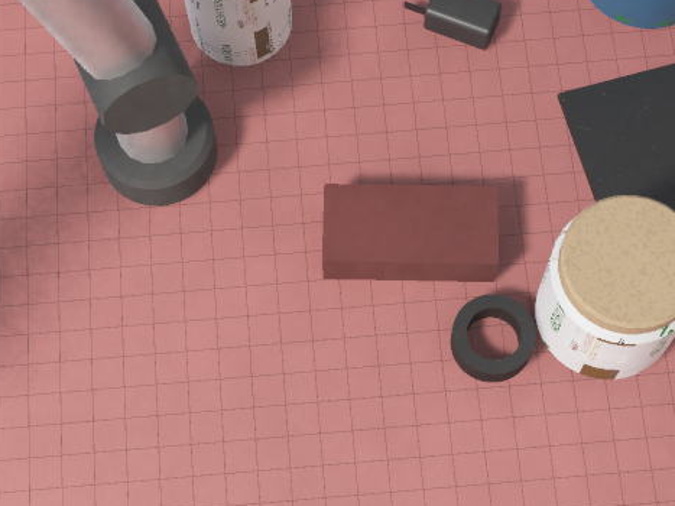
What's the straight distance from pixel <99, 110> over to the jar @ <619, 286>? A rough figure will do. 29 cm
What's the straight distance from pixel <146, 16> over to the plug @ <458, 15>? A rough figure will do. 23 cm
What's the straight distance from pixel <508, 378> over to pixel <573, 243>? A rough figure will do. 11 cm
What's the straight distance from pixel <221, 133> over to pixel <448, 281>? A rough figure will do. 17 cm
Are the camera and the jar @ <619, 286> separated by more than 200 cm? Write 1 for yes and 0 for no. 0
